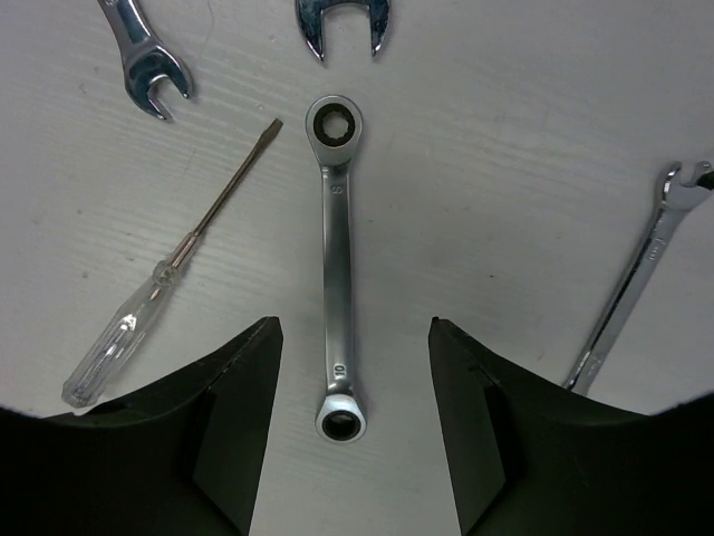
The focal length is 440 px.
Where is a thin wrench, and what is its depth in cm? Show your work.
Position in the image: (636, 290)
Edges: (574, 362), (702, 161)
Apparent size = √((702 − 574)² + (362 − 161)²) = 238 px
Physical size ≈ 8.6 cm
Depth = focal length × physical size ÷ apparent size = 440 × 8.6 ÷ 238 = 15.9 cm
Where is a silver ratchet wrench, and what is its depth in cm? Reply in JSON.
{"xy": [335, 268], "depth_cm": 16.2}
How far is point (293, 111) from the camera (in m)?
0.146
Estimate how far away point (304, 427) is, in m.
0.191
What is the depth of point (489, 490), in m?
0.081
